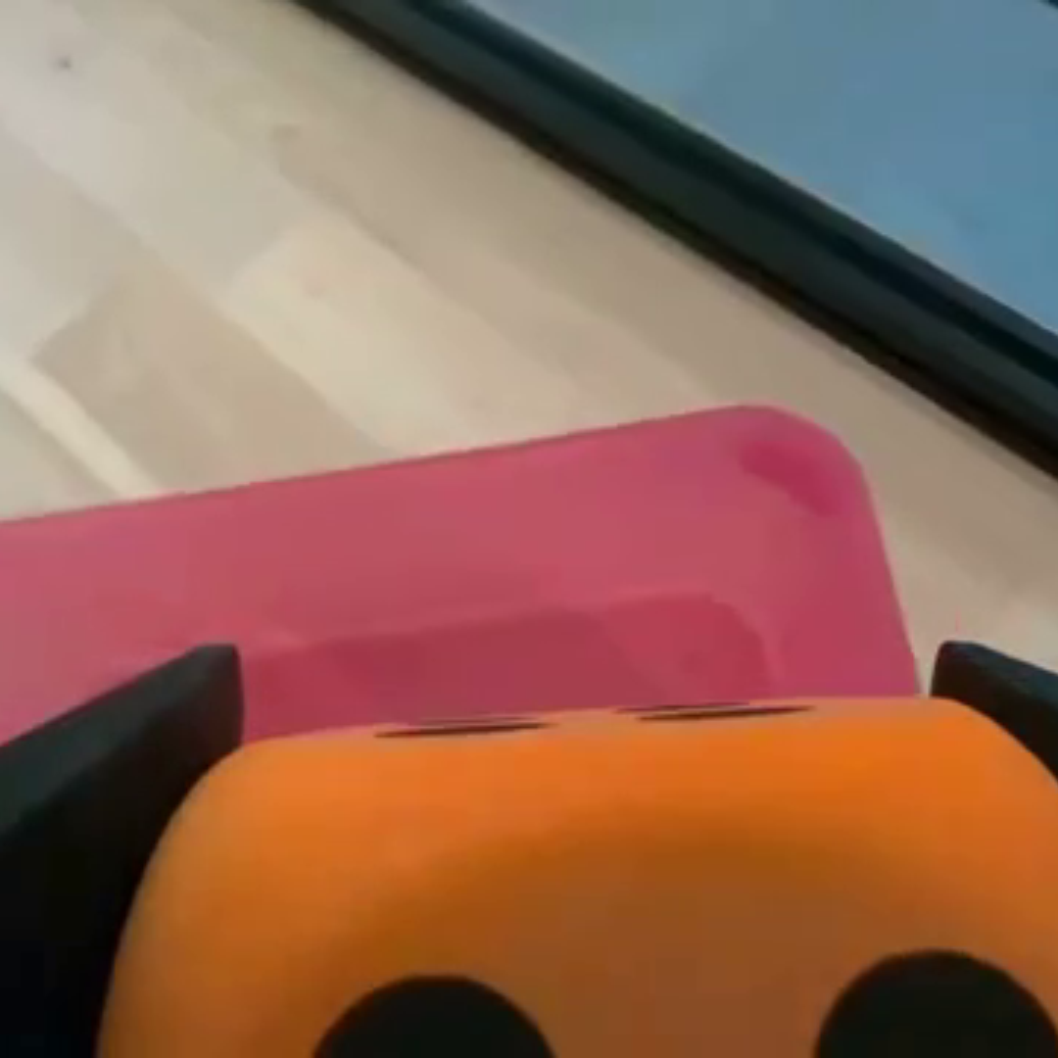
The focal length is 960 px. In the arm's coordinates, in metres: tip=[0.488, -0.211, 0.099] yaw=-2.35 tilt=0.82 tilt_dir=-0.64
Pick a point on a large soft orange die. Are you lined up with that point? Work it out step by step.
Large soft orange die: pixel (601, 880)
Going straight down, the gripper lands at: (635, 830)
Error right in the image: about 0.001 m
Error up in the image: about -0.024 m
Image right, in the arm's axes = (cos(yaw), sin(yaw)) = (cos(-2.35), sin(-2.35)) = (-0.703, -0.711)
Image up, in the arm's axes = (-sin(yaw), cos(yaw)) = (0.711, -0.703)
Move = error right * image right + error up * image up = 0.001 * (-0.703, -0.711) + (-0.024) * (0.711, -0.703) = (-0.018, 0.016) m
New position = tip + move = (0.488, -0.211) + (-0.018, 0.016) = (0.470, -0.195) m
Distance to move = sqrt((-0.018)^2 + 0.016^2) = 0.024 m
Lined up (within 0.02 m)? 0.024 >= 0.02, so no
